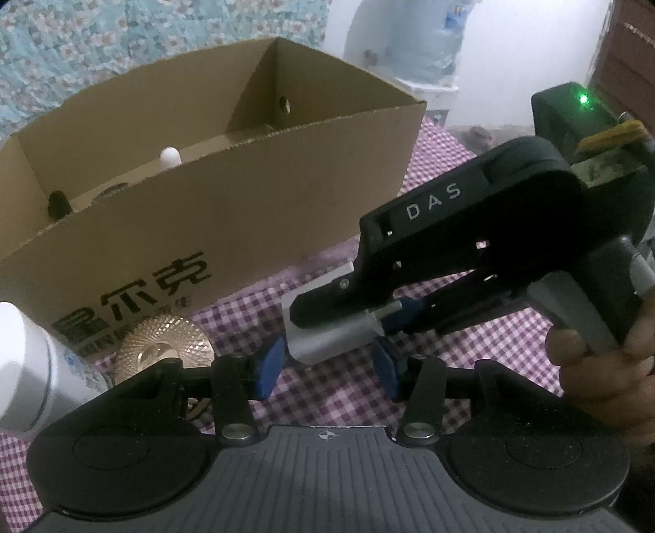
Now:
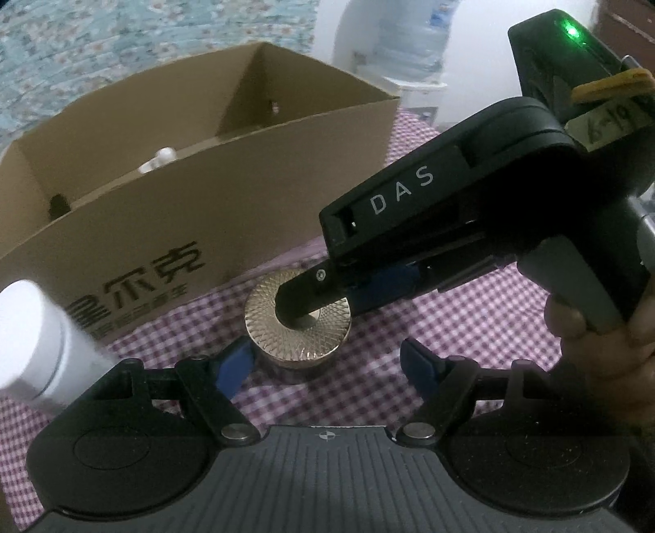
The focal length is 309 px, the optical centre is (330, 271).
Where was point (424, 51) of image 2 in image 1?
[438, 53]
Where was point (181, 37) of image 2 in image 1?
[191, 31]
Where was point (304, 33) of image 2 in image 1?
[315, 31]
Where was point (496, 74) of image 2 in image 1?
[507, 79]
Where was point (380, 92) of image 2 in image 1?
[406, 95]
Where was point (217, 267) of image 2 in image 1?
[224, 278]
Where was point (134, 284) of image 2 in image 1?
[134, 296]
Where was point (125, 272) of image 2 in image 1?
[124, 283]
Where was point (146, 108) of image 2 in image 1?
[152, 102]
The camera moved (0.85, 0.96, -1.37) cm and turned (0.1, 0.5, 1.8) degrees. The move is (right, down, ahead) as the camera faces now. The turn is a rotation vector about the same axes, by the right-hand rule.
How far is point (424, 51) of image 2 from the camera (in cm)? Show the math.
In image 1: (438, 53)
Lens distortion: too large to triangulate
Depth by eye ≈ 78.1 cm
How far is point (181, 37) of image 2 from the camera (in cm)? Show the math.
In image 1: (191, 31)
Lens distortion: too large to triangulate
Depth by eye ≈ 60.9 cm
